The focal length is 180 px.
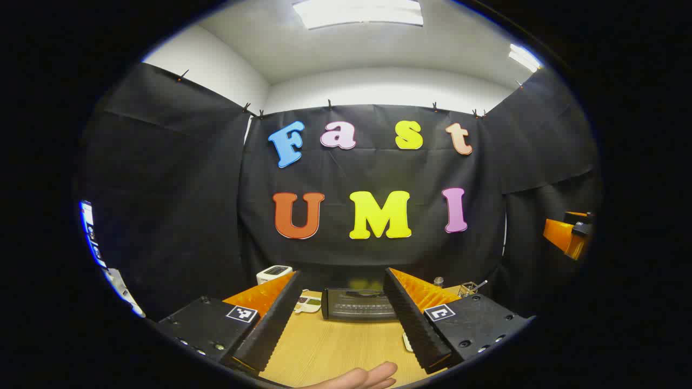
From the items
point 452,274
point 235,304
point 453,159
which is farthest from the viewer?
point 453,159

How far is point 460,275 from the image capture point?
0.743m

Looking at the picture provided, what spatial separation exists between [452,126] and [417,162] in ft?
1.511

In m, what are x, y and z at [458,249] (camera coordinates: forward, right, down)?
(0.782, 0.648, 0.335)

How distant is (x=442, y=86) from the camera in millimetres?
1081

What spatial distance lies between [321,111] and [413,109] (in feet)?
2.071

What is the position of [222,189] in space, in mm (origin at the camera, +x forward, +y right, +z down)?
(756, -647, -51)

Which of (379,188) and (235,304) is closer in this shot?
(235,304)

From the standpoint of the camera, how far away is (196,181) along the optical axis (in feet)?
1.989

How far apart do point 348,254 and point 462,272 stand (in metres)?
0.700

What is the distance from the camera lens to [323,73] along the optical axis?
1333mm

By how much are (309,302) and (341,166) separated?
80.2 cm

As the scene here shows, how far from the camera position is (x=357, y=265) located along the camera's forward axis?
0.835 meters

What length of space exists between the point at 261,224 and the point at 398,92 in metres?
1.532

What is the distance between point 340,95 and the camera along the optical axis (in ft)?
4.069

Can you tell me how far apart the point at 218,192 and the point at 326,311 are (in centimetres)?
80.5

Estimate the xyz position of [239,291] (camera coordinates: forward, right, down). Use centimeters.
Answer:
(72.8, -60.6, 62.1)

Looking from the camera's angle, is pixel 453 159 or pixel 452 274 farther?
pixel 453 159

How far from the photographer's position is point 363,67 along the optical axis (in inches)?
50.40

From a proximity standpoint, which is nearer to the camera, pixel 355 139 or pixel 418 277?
pixel 418 277

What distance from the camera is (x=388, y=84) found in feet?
3.903

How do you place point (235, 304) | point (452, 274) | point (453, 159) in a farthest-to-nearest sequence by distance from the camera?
1. point (453, 159)
2. point (452, 274)
3. point (235, 304)

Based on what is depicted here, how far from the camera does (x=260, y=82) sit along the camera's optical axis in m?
1.295
